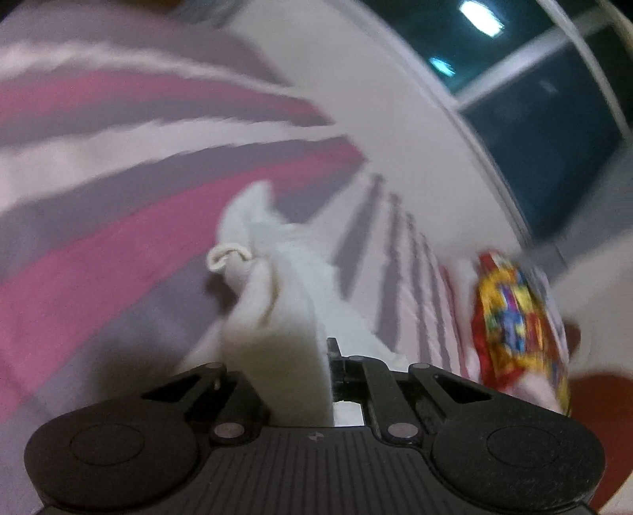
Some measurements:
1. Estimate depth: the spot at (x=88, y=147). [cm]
Close to 18.0 cm.
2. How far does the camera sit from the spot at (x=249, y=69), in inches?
I'd say 31.6 in.
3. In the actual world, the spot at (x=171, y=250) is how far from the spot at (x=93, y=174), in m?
0.095 m or so.
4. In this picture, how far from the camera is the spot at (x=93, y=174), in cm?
17.5 cm from the camera.
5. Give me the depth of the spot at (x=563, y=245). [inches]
Estimated at 39.1 in.
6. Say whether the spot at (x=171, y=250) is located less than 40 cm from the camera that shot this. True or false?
true
